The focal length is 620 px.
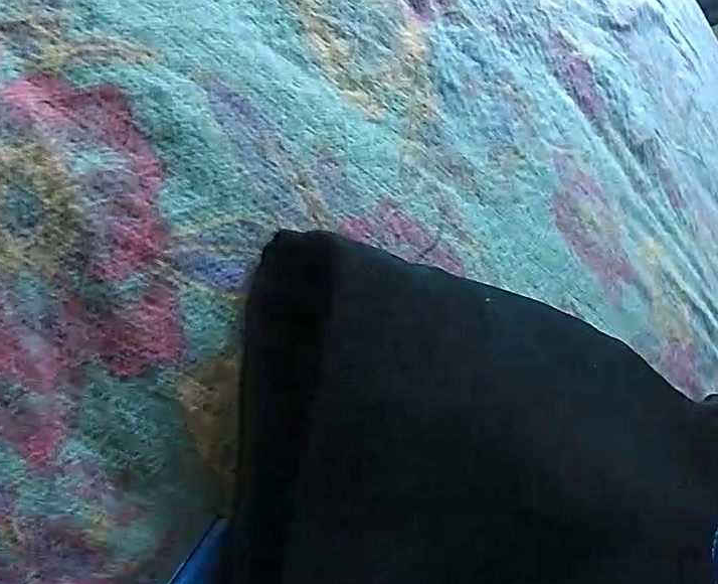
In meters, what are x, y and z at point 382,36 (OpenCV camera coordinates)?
(0.006, -0.098, 0.224)

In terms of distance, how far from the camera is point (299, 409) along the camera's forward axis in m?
0.13

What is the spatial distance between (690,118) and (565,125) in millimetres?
431

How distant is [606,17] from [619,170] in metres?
0.22

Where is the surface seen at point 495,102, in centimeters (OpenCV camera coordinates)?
(6.1, -9.0, 27.5)

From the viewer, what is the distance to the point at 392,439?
137 mm

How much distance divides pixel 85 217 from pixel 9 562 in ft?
0.23

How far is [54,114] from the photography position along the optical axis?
0.12 m

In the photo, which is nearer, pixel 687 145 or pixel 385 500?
pixel 385 500

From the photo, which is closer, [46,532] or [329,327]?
[46,532]

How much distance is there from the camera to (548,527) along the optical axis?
15.0cm

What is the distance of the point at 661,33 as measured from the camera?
69.1cm

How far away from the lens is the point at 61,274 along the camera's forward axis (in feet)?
0.37

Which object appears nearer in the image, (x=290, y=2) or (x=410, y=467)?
(x=410, y=467)

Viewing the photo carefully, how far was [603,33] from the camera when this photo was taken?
0.46 m

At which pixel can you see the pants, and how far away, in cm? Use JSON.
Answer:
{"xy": [479, 564], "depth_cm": 13.6}

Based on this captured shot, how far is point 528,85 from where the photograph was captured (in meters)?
0.31

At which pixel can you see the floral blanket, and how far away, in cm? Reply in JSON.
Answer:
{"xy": [74, 79], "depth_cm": 12.7}

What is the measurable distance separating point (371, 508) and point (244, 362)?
0.139 ft
